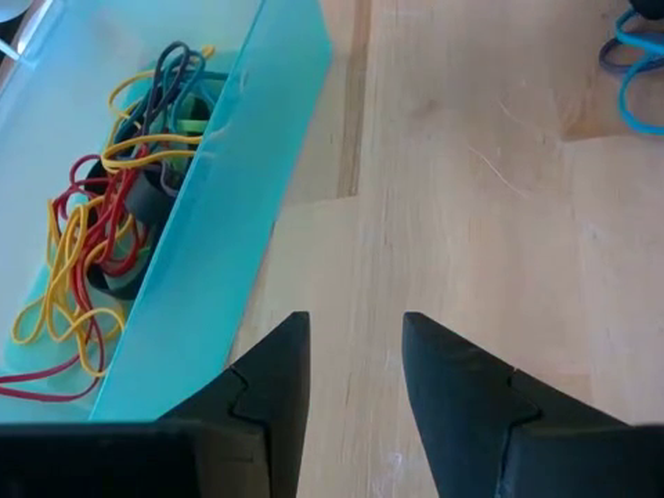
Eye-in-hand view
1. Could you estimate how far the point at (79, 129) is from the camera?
Along the camera's viewing axis, the point at (79, 129) is 33.2 centimeters out.
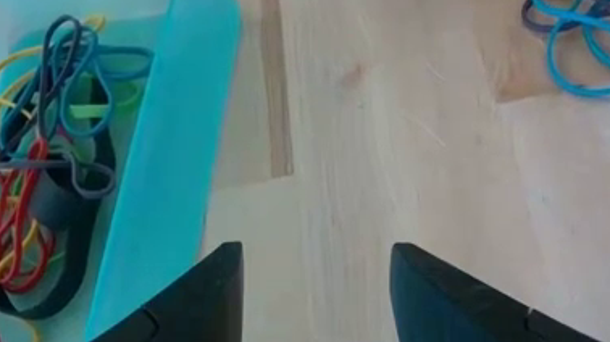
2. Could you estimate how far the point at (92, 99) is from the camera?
Along the camera's viewing axis, the point at (92, 99) is 26.7 centimeters out.
